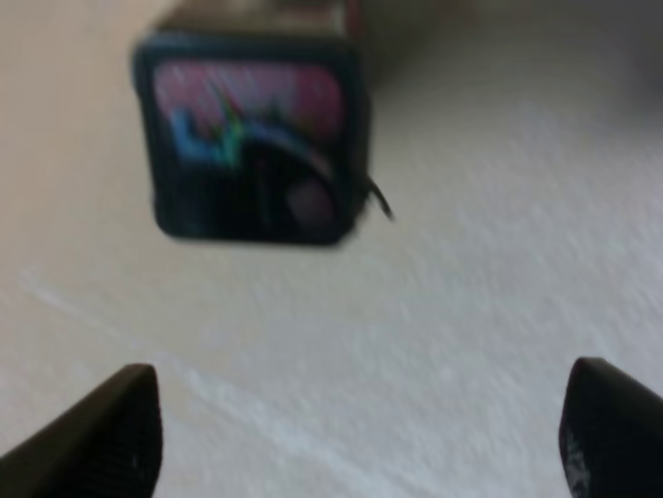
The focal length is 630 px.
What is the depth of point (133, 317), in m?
0.24
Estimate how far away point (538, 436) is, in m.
0.26
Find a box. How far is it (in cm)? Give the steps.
Location: (250, 140)
Endpoints: (146, 141), (370, 104)
Apparent span = √((370 − 146)² + (141 − 104)²) = 227 px
True span ≈ 4.3 cm
Depth = focal length × true span ÷ apparent span = 630 × 4.3 ÷ 227 = 11.9 cm
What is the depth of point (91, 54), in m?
0.19
